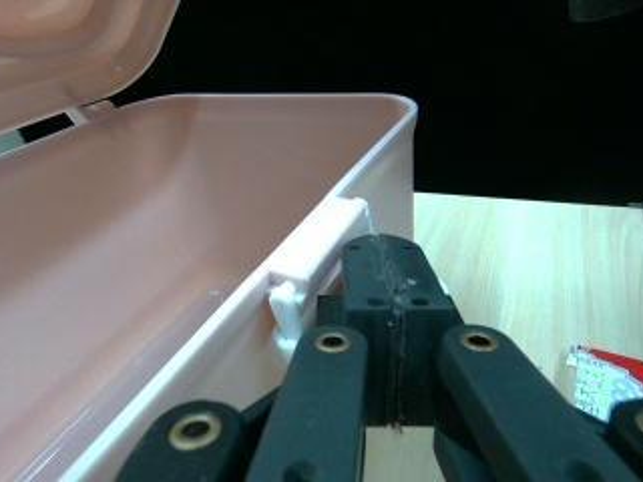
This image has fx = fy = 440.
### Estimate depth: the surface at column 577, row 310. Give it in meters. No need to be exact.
0.24 meters

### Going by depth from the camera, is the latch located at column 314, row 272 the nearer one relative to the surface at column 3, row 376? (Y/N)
Y

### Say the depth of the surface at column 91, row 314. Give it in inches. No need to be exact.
9 inches

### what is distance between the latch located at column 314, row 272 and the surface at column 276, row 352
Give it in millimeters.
18 millimeters

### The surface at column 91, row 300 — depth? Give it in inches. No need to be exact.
9 inches

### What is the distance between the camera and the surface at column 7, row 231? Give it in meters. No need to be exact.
0.20 meters

